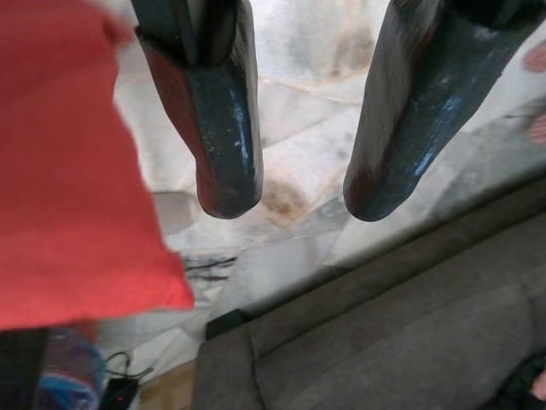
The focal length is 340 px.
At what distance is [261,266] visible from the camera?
104.3 cm

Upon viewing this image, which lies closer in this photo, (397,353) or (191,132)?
(191,132)

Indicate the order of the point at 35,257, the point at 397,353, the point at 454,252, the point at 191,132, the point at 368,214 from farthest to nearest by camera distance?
1. the point at 454,252
2. the point at 397,353
3. the point at 35,257
4. the point at 368,214
5. the point at 191,132

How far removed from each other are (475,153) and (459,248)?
0.980ft

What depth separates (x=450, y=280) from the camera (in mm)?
881

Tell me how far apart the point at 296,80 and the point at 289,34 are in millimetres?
97

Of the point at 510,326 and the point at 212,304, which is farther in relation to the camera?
the point at 212,304

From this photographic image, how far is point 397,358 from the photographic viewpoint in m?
0.826

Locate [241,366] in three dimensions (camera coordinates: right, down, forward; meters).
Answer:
(-0.098, 0.442, 0.937)

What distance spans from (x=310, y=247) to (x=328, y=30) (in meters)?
0.606

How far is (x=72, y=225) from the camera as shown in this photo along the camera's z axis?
0.267 m

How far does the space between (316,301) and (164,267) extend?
74.3cm

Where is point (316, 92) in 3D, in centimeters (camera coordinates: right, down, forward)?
(9.5, -27.3, 78.7)

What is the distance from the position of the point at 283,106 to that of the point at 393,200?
2.421 feet

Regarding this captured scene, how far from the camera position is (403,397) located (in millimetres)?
833

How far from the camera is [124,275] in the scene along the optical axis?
0.974 ft

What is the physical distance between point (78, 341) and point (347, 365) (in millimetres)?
655

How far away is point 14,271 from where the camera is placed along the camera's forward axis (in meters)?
0.235

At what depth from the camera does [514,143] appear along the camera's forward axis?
1.034 m

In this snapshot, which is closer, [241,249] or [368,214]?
[368,214]

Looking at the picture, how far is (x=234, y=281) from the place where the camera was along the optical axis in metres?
1.047

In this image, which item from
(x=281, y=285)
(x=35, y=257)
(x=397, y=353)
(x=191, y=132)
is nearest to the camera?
(x=191, y=132)

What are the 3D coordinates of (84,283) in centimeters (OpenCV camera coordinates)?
(-15.7, 6.1, 27.3)
